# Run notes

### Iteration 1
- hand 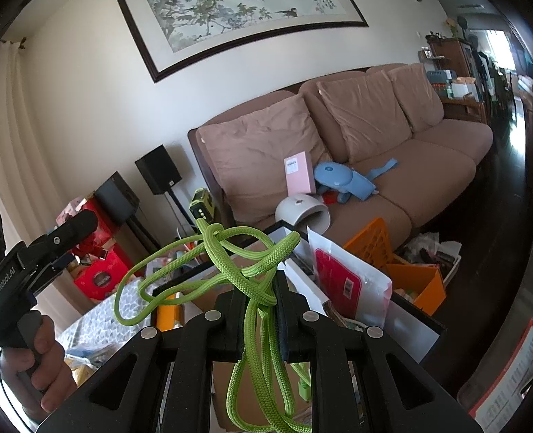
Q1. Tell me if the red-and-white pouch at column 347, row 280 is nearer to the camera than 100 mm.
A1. No

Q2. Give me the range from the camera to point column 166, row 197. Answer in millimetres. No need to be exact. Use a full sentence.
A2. Point column 166, row 197 has a depth from the camera of 1174 mm.

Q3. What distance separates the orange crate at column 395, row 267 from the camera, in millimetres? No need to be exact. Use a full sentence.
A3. From the lens, the orange crate at column 395, row 267 is about 552 mm away.

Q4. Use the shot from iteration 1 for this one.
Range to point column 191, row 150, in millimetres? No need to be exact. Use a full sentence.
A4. The camera sees point column 191, row 150 at a depth of 1136 mm.


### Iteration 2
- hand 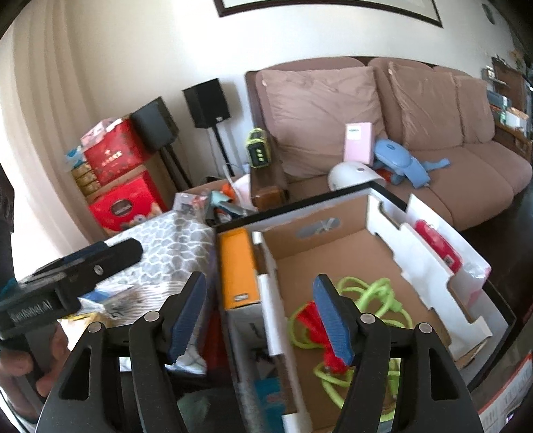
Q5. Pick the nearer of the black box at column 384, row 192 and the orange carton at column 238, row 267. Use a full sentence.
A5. Between the black box at column 384, row 192 and the orange carton at column 238, row 267, the one that comes first in depth is the orange carton.


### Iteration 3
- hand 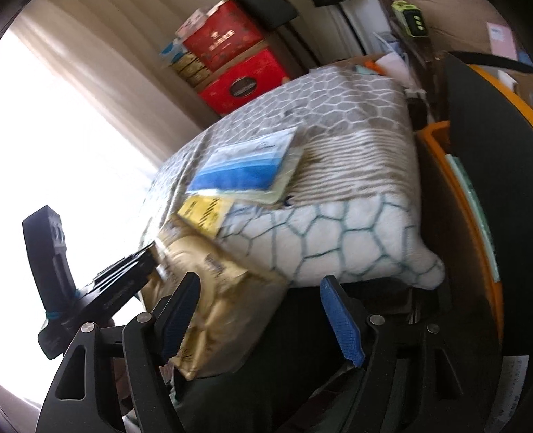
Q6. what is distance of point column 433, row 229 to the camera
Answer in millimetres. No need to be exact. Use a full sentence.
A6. The distance between the lens and point column 433, row 229 is 177 mm.


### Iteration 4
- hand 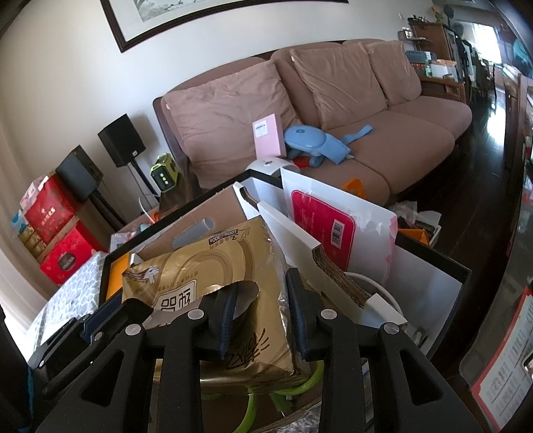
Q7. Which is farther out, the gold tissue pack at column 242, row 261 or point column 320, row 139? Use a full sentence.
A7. Measured from the camera, the farther of the gold tissue pack at column 242, row 261 and point column 320, row 139 is point column 320, row 139.

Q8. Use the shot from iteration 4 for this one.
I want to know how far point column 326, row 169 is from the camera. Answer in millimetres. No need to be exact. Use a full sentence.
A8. The estimated depth of point column 326, row 169 from the camera is 717 mm.

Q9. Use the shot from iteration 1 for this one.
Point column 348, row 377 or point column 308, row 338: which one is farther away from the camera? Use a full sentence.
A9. Of point column 348, row 377 and point column 308, row 338, the more remote from the camera is point column 308, row 338.

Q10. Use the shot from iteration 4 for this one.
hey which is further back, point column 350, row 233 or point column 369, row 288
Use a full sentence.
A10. Between point column 350, row 233 and point column 369, row 288, the greater distance from the camera belongs to point column 350, row 233.

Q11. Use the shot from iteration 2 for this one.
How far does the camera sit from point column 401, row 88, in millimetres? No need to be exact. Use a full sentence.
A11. Relative to the camera, point column 401, row 88 sits at a depth of 781 mm.

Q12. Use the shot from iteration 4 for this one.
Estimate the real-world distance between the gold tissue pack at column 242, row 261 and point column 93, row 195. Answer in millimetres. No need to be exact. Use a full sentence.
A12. A straight line from the gold tissue pack at column 242, row 261 to point column 93, row 195 would be 1083 mm long.

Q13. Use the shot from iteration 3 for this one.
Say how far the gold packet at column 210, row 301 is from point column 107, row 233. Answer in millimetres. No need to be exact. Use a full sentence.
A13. Between the gold packet at column 210, row 301 and point column 107, row 233, the distance is 724 mm.

